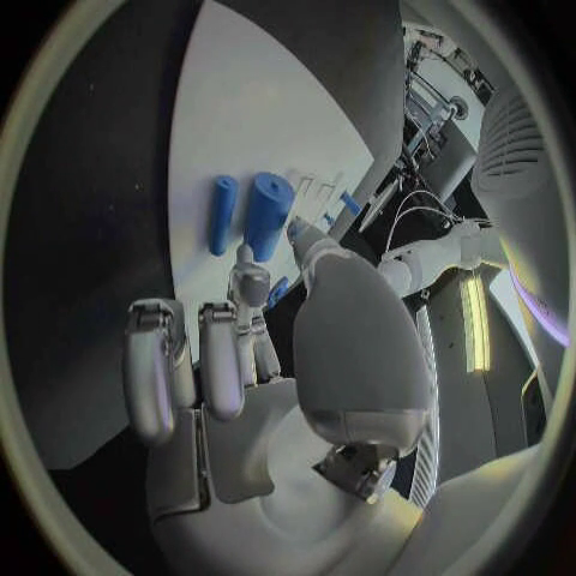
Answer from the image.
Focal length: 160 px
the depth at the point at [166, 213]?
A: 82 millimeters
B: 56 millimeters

A

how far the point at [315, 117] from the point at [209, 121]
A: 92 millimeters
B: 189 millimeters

A

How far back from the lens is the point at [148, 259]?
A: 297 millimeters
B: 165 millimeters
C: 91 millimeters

C

